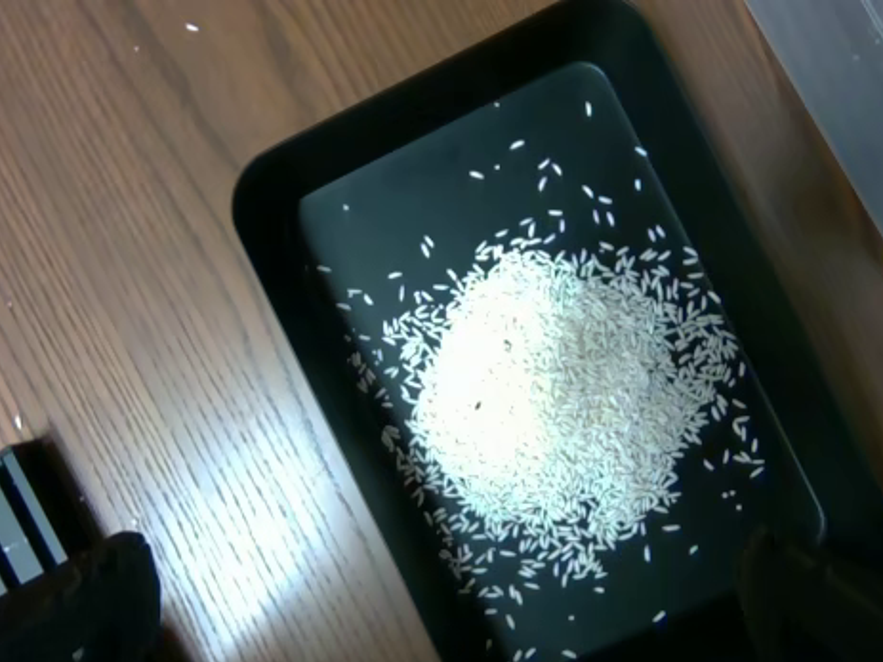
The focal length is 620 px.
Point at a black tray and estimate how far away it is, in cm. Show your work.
Location: (359, 187)
Endpoints: (360, 486), (775, 279)
Size in pixels = sqrt((775 - 360)^2 + (486 - 279)^2) = 464 px
Actual size: about 19.8 cm
Distance from the camera = focal length * actual size / size in pixels = 620 * 19.8 / 464 = 26.5 cm
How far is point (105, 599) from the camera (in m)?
0.086
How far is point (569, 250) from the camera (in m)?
0.281
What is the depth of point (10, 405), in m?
0.301
